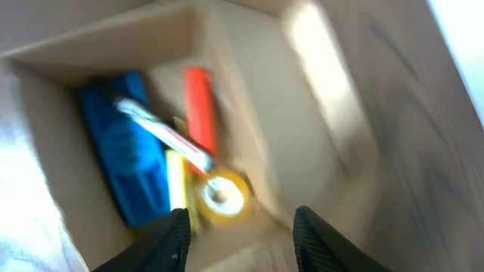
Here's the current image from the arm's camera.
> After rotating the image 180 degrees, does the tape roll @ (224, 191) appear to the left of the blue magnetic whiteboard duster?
Yes.
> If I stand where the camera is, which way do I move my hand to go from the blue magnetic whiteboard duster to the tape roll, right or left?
Right.
